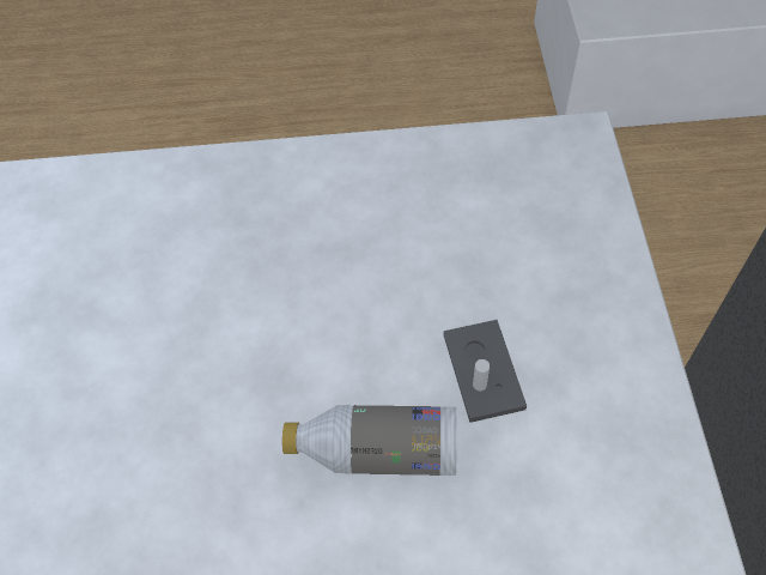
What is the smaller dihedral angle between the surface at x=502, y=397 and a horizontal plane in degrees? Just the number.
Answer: 1
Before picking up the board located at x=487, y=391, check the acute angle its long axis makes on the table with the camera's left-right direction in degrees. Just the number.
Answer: 77
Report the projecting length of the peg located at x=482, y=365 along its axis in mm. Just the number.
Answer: 42
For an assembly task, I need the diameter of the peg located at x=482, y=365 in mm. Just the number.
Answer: 14
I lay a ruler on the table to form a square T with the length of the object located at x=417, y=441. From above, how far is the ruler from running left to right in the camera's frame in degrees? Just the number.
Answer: 85
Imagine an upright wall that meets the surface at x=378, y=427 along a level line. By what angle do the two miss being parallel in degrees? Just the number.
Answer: 89
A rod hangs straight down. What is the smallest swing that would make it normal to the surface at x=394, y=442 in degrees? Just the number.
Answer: 26
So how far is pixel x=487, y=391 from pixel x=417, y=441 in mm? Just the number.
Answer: 114
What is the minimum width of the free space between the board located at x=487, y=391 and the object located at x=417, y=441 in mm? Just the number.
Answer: 17
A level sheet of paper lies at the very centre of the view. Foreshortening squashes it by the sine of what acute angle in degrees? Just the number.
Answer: 58
